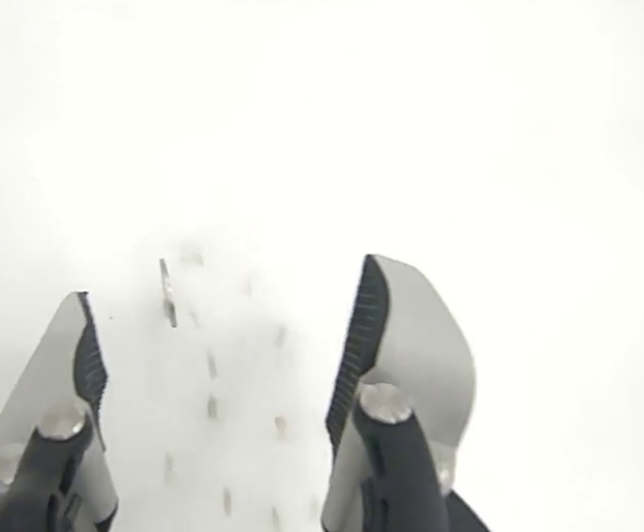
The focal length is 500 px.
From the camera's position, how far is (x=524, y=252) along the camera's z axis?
0.23 m

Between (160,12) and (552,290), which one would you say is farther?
(552,290)

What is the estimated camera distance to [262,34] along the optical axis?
0.636 ft

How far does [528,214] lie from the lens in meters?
0.23

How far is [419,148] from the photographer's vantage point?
0.21 m

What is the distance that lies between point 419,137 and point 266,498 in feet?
0.49

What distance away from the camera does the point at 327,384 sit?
17.7cm

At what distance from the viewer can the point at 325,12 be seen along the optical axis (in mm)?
208

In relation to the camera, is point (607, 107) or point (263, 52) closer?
point (263, 52)

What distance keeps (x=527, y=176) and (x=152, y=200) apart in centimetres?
16.2

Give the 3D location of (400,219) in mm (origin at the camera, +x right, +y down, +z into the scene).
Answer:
(31, -18, 204)

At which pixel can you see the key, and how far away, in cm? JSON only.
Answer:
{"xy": [166, 294], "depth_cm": 15.9}

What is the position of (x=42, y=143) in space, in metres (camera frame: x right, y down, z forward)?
(-0.091, -0.042, 0.151)

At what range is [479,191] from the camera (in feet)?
0.73

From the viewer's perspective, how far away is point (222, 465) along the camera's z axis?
15.6 cm

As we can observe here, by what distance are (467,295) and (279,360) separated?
8.3cm

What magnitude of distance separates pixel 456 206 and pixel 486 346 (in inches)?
2.23

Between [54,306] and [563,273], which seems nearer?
[54,306]
